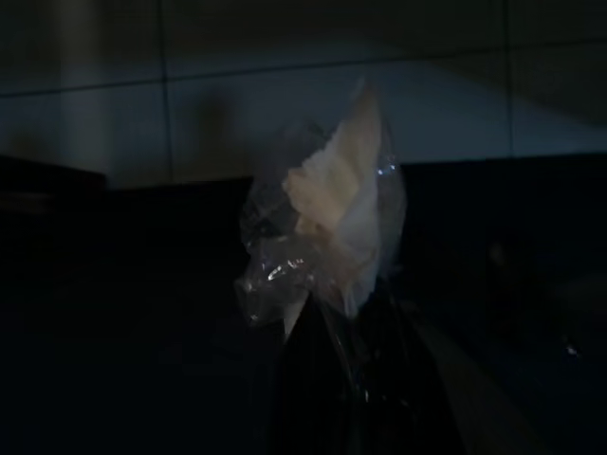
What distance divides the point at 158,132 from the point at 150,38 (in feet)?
0.545

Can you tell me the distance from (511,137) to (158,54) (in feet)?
1.969

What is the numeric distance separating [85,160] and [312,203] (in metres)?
0.684

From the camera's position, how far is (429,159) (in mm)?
605

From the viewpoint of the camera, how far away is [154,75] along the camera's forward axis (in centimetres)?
65.8

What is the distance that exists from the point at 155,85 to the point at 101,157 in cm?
15.3

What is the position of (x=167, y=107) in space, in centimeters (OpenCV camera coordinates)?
(-23.6, -20.1, 65.3)

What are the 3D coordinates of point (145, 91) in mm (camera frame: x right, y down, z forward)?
(-276, -231, 659)

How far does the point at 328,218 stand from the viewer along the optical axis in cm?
10.2

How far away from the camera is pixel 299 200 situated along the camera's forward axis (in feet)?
0.356

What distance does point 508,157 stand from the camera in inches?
24.04

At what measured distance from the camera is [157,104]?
25.78 inches

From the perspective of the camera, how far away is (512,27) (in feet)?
2.039

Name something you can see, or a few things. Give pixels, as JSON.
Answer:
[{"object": "crumpled clear plastic wrapper", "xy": [332, 217]}]

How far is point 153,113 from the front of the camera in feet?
2.149
